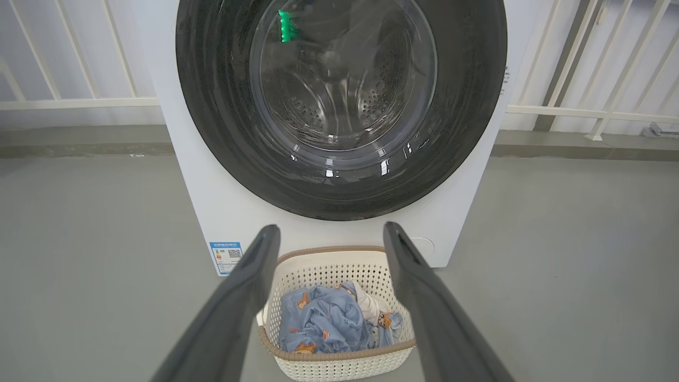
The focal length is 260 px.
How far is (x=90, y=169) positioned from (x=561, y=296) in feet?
5.56

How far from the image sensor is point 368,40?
406mm

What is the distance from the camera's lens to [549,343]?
0.52 m

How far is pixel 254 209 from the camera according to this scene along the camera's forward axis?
0.52 metres

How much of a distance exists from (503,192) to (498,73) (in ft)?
2.68

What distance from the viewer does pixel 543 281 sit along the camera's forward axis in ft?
2.15

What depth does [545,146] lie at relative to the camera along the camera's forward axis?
1.34 m

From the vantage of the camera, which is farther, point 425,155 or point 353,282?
point 353,282

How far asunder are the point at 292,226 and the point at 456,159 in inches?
13.44

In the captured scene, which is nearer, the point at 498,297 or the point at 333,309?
the point at 333,309

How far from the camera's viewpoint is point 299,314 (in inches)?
19.27

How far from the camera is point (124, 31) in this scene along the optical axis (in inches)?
39.72

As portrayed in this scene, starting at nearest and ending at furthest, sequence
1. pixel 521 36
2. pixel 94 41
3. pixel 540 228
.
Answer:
1. pixel 521 36
2. pixel 540 228
3. pixel 94 41

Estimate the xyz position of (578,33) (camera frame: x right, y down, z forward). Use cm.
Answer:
(111.9, -72.3, 114.2)

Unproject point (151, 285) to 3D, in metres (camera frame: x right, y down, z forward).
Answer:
(-0.441, 0.231, 0.609)

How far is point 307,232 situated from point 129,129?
4.111ft

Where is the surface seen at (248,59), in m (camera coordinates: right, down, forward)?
(-0.133, -0.190, 0.382)

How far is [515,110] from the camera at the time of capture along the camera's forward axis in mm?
1317

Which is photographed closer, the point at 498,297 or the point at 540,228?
the point at 498,297

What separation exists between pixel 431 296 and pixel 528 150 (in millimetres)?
1630

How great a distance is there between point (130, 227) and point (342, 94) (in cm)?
77.0

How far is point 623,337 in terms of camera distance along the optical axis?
52.6cm

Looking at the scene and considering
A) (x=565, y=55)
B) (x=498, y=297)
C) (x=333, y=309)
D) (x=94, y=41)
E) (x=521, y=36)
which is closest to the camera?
(x=521, y=36)
